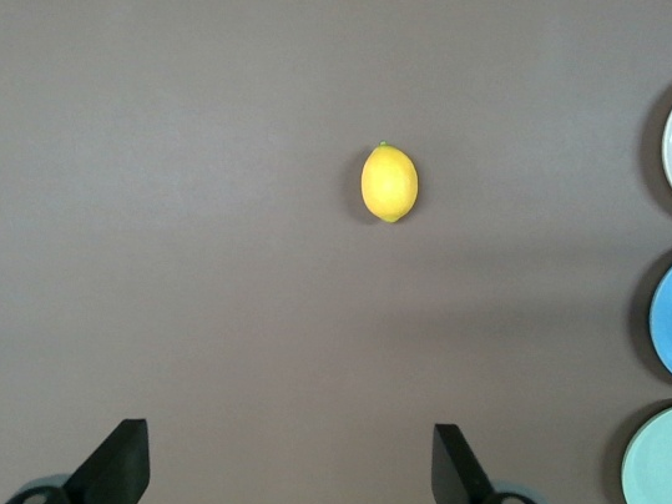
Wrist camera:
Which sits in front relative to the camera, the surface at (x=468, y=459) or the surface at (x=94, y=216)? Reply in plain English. The surface at (x=468, y=459) is closer.
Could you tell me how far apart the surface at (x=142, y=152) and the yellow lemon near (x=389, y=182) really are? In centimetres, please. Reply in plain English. Close to 30.4 centimeters.
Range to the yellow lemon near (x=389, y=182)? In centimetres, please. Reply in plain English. It's 55.6 centimeters away.
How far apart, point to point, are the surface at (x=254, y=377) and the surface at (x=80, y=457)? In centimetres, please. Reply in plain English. Looks like 26.3 centimeters.
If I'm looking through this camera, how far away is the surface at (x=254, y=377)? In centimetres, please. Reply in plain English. Around 61.7 centimeters.
